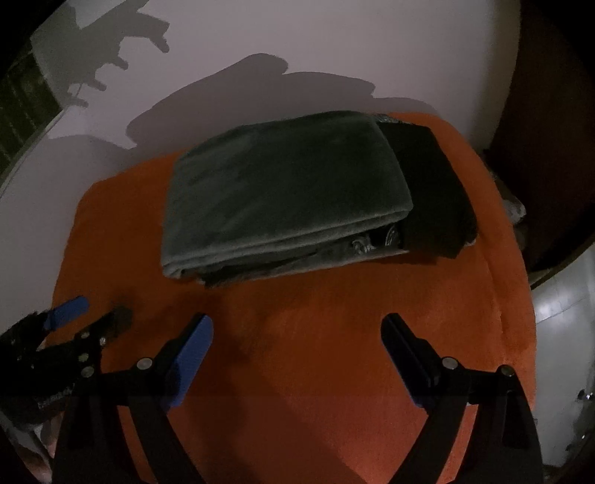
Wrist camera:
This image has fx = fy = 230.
camera range to the surface at (243, 401) (inches):
11.6
the surface at (469, 350) camera distance (inches):
10.4
estimated depth of the surface at (175, 430) (inches):
10.8
